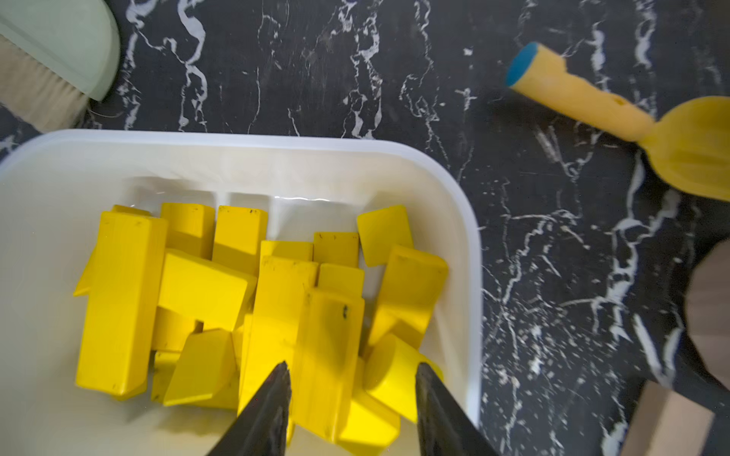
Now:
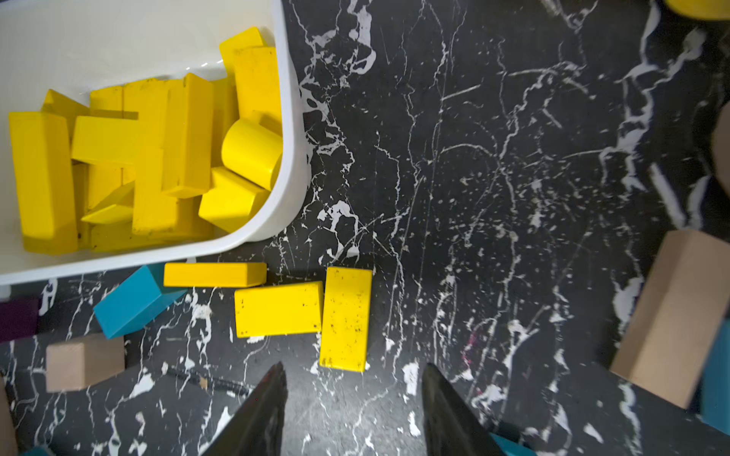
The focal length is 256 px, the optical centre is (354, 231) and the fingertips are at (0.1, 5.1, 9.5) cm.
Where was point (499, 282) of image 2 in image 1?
[501, 428]
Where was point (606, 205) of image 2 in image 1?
[597, 353]
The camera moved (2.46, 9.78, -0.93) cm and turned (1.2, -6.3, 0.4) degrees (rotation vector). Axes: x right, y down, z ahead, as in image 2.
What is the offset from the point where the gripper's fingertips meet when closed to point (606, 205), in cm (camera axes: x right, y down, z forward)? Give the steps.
Same point in image 1: (597, 353)
Lens distortion: small
Corrected for the turn = (597, 353) rotated by (-1.2, 6.3, -0.4) degrees = (661, 373)
Shift in y = 373 − 205 = 168 px
Pixels from centre = 373 − 231 = 142 px
Depth = (focal length × move down − pixels from centre × move ahead) / shift = (256 × 9.78 − 142 × (-0.93)) / 168 = (2503.68 − (-132.06)) / 168 = 2635.74 / 168 = 15.7 cm
Right of the camera = (x − centre x) × depth / focal length = (606 − 354) × 15.7 / 256 = 15.5 cm
Down from the camera = (y − centre y) × depth / focal length = (205 − 231) × 15.7 / 256 = -1.6 cm
From the fingertips = (right, down, depth) − fingertips = (15.5, -1.6, 15.7) − (0.1, 5.1, 9.5) = (15.4, -6.7, 6.2) cm
Would closing now pinch that exact spot? no
